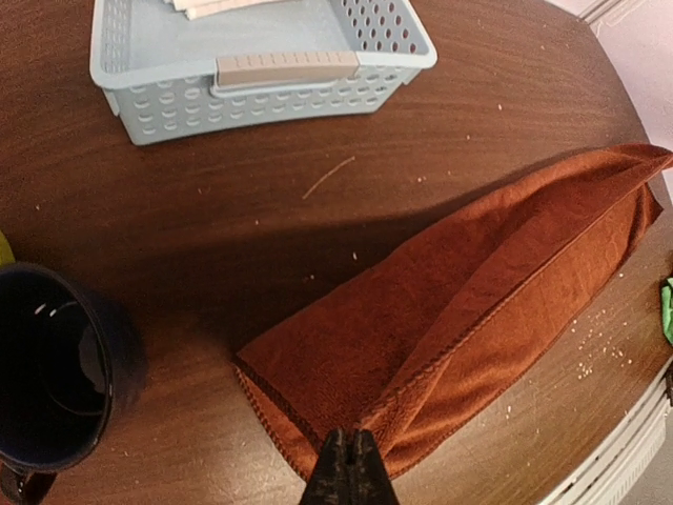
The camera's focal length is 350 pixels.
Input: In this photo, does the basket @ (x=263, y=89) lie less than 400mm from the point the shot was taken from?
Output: yes
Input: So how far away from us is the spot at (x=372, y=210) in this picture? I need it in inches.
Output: 10.2in
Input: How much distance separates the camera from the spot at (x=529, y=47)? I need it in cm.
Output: 40.3cm
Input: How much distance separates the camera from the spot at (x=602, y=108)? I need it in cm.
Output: 45.1cm
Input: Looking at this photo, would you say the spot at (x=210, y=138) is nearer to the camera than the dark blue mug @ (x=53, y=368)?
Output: no
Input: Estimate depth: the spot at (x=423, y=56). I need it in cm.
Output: 19.9cm
